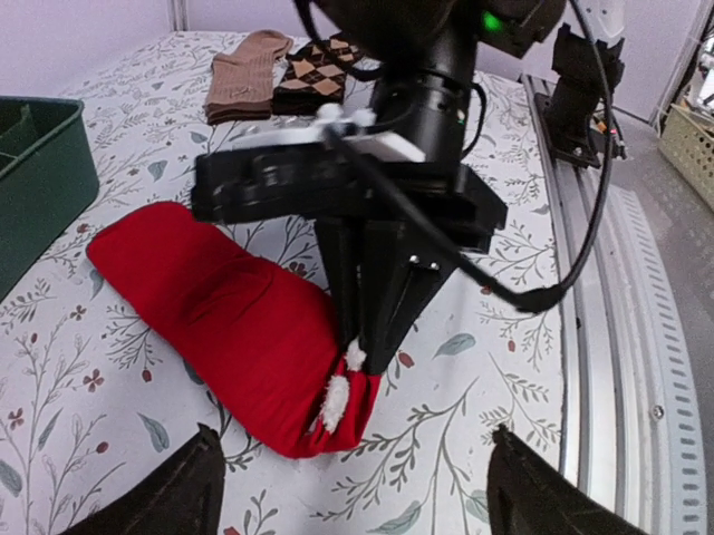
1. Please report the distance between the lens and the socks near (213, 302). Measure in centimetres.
20.7 centimetres.
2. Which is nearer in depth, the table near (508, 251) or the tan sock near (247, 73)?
The table.
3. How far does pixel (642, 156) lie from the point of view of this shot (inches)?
17.3 inches.
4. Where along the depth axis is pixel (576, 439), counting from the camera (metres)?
0.179 metres.
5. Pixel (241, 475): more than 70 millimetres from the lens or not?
Yes.
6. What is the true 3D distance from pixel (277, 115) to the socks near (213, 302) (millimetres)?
258 millimetres.
